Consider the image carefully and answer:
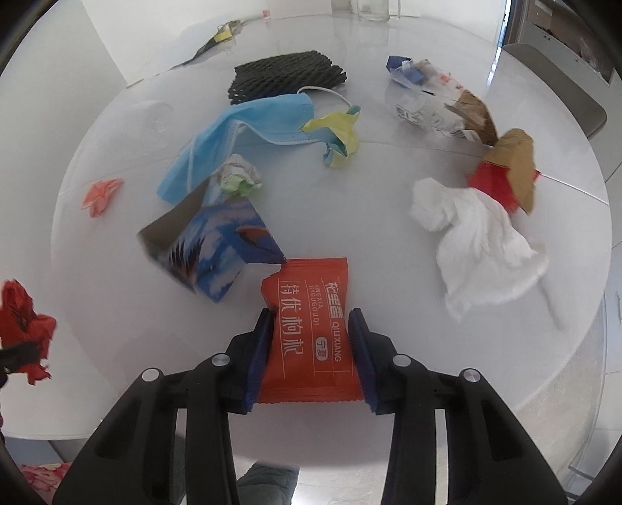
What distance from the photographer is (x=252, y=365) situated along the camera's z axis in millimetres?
77

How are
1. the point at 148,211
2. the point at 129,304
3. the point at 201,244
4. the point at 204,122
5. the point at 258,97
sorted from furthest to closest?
the point at 204,122, the point at 258,97, the point at 148,211, the point at 129,304, the point at 201,244

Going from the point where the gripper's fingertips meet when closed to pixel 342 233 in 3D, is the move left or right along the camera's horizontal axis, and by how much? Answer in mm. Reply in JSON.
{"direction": "right", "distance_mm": 20}

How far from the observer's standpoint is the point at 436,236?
5.73 inches

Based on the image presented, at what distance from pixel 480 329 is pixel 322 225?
127mm

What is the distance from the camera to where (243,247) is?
0.122 meters

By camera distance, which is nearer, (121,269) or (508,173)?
(508,173)

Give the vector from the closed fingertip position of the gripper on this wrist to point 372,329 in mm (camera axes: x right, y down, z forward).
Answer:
(35, 6, 1)

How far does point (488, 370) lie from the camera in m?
0.108

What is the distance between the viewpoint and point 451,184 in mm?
159

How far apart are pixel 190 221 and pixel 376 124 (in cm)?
18.2

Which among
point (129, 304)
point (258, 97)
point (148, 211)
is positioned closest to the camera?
point (129, 304)

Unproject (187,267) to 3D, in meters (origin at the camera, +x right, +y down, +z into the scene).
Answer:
(-0.061, 0.006, 0.109)

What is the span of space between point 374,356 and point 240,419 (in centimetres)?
9.8

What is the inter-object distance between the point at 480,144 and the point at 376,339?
21.6 centimetres

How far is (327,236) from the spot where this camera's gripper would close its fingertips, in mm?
56

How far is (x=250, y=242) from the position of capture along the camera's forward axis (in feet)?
0.394

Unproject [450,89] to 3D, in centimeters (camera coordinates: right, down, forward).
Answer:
(10.7, -12.7, 12.6)

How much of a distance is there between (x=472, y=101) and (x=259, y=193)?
17.7 centimetres

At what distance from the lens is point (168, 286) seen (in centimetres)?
15.7

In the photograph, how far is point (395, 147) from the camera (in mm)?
179

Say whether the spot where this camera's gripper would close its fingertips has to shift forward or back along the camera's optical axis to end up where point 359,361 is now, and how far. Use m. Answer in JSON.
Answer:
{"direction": "back", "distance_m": 0.040}

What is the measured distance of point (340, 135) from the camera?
14.9 cm

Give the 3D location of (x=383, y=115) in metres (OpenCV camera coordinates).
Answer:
(0.072, -0.136, 0.197)

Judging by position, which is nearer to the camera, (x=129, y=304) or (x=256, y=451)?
(x=256, y=451)

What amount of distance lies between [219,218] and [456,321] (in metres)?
0.146

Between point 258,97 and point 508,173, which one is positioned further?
point 258,97
